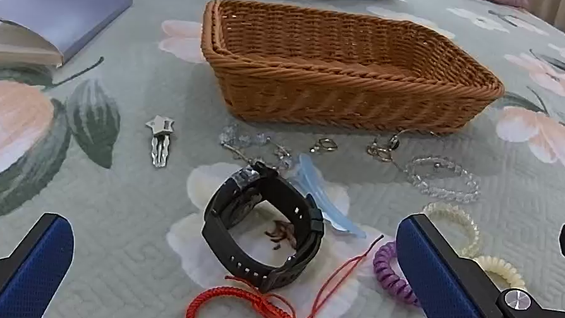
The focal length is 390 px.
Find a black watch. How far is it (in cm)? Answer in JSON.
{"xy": [258, 183], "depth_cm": 21.4}
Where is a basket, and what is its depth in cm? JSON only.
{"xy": [335, 86], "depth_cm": 28.4}
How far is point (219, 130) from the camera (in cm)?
32.0
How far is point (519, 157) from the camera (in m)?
0.322
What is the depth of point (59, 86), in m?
0.354
